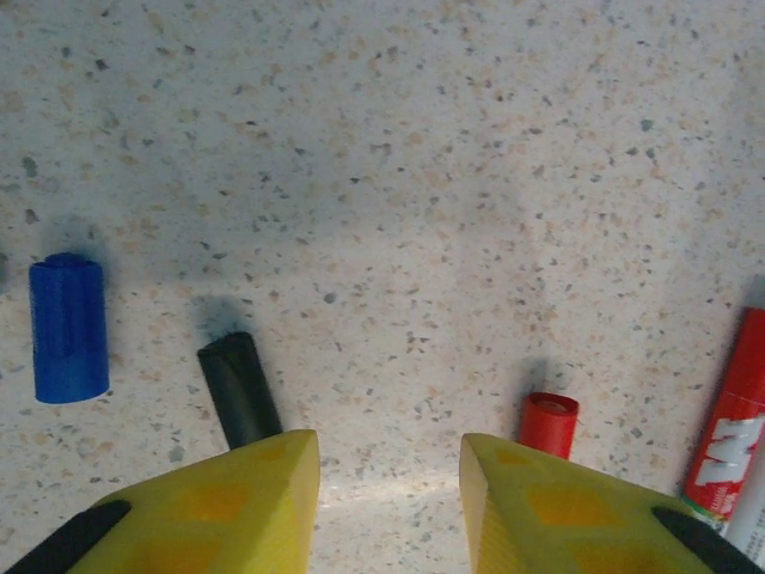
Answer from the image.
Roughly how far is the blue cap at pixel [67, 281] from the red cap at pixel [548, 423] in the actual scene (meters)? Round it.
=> 0.14 m
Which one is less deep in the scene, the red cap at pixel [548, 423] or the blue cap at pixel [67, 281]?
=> The blue cap
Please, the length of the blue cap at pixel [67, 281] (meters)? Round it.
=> 0.04 m
